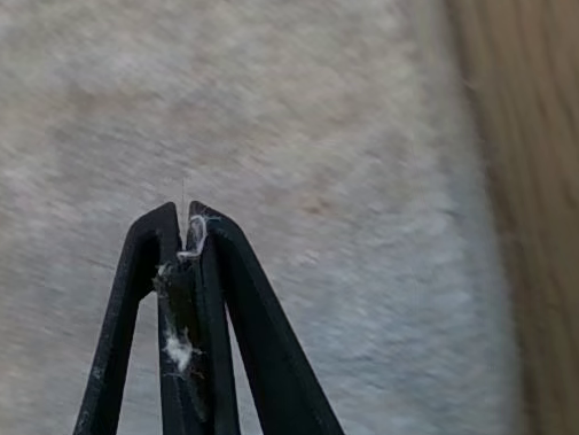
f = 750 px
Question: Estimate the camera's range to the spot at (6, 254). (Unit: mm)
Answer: 279 millimeters

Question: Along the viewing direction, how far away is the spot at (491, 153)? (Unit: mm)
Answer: 278 millimeters

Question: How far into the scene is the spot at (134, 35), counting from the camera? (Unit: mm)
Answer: 251 millimeters

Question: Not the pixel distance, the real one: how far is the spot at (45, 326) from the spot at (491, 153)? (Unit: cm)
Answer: 18 centimeters

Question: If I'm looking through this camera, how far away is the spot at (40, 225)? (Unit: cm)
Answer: 27 centimeters

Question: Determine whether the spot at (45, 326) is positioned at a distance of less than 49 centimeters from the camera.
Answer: Yes

